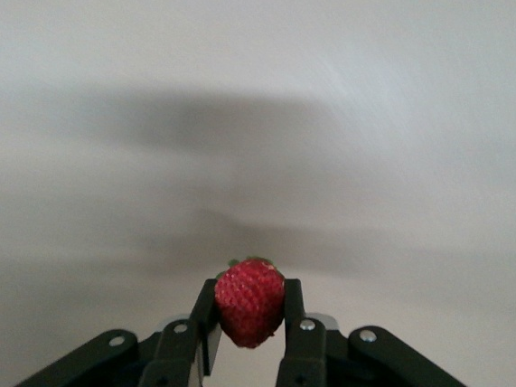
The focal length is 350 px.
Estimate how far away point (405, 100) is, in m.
0.204
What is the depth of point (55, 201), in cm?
22.4
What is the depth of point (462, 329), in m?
0.231
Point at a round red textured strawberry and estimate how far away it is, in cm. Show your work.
Position in the image: (250, 287)
Endpoints: (249, 258), (249, 347)
Size in pixels = 347 - 258 = 89 px
Physical size ~ 3.3 cm
Distance = focal length * physical size / size in pixels = 350 * 3.3 / 89 = 13.0 cm
